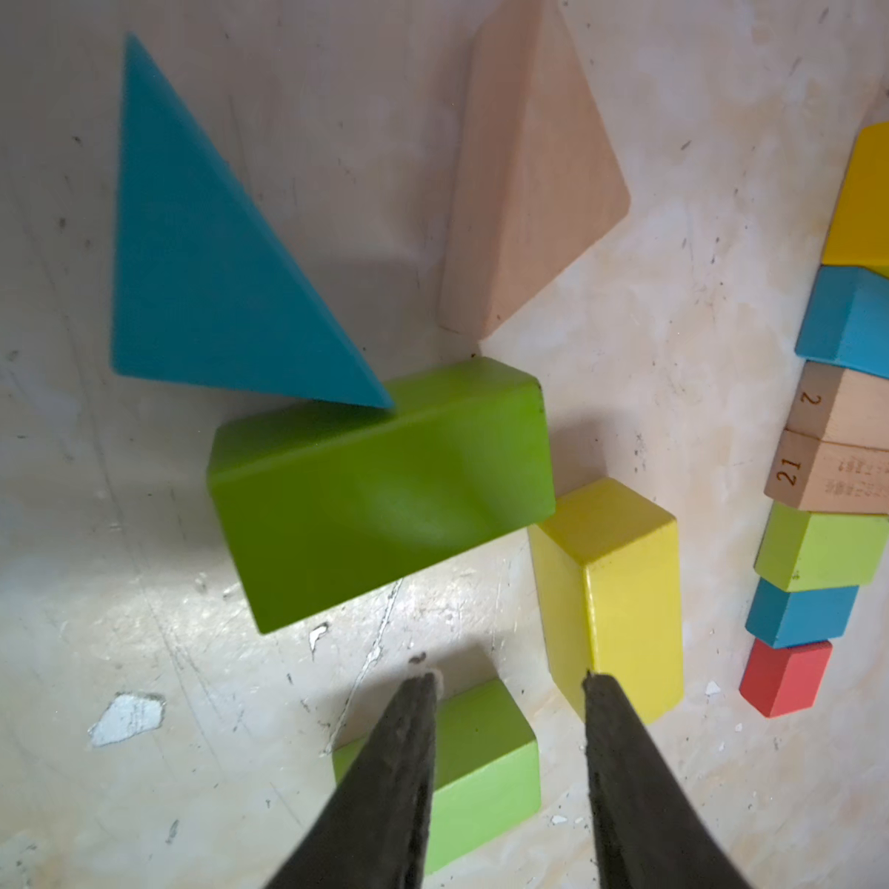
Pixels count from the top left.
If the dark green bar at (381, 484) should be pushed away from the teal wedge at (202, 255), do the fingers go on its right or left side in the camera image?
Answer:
left
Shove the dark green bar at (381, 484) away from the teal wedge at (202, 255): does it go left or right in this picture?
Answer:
right
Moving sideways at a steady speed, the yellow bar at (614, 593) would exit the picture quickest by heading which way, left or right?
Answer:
right
